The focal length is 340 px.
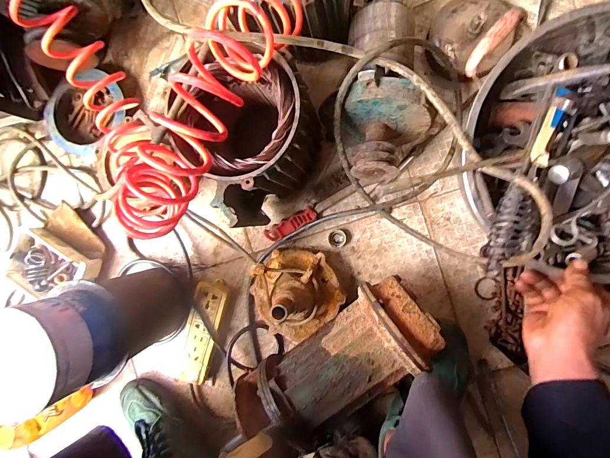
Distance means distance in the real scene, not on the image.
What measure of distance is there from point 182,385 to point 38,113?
0.589 m

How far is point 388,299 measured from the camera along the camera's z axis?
0.460 metres

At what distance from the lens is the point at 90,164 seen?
66.1 cm

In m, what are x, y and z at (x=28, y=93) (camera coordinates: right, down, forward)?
(-0.472, -0.230, 0.573)

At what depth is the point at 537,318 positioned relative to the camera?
0.400m

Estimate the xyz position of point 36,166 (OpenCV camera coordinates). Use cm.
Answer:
(-53.3, -12.4, 66.6)

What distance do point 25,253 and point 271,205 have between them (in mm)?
481

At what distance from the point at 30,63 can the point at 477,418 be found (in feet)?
3.144

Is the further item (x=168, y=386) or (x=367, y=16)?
(x=168, y=386)

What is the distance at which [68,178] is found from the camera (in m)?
0.660

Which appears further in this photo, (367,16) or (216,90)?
(367,16)

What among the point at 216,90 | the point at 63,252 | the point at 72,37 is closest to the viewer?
the point at 216,90

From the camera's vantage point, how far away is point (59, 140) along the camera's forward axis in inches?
24.23

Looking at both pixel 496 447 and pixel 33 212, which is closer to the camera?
pixel 496 447

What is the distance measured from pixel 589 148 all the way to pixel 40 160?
88.5cm

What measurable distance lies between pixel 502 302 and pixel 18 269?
0.868 meters

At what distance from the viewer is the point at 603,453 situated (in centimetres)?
31.3

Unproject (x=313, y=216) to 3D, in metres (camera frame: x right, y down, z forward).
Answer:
(0.015, -0.021, 0.584)

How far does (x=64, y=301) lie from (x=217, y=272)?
0.842 feet

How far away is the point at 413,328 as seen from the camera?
43.7 centimetres

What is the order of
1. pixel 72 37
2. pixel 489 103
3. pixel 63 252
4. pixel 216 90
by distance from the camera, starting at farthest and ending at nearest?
pixel 63 252 → pixel 72 37 → pixel 489 103 → pixel 216 90

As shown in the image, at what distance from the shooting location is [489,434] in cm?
56.4

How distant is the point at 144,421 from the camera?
1.940 feet
